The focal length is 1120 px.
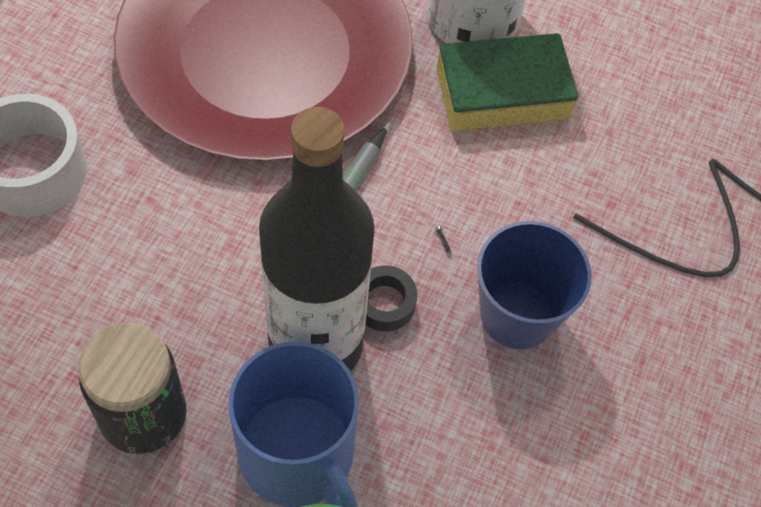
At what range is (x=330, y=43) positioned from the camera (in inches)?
40.93

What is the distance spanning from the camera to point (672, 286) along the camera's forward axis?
0.943 meters

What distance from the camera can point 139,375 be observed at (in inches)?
30.32

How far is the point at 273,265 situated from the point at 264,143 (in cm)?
26.2

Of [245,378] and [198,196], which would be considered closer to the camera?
[245,378]

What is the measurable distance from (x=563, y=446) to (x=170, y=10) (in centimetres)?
53.1

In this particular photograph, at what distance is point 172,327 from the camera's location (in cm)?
90.1

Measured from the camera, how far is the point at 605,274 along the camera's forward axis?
3.101 ft

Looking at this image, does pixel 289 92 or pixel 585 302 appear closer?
pixel 585 302

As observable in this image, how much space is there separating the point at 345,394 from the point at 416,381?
96 millimetres

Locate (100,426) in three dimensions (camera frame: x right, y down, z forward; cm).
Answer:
(-20.4, 12.6, 81.8)

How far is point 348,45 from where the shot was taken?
3.411ft

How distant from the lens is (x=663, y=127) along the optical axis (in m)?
1.020

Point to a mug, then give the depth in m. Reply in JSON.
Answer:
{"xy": [296, 423], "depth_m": 0.864}

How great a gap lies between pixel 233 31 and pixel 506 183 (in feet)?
0.956

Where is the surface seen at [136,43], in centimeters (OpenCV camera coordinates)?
(-21.9, -19.0, 101.1)

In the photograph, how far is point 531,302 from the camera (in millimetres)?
925

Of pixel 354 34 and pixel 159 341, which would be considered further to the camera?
pixel 354 34
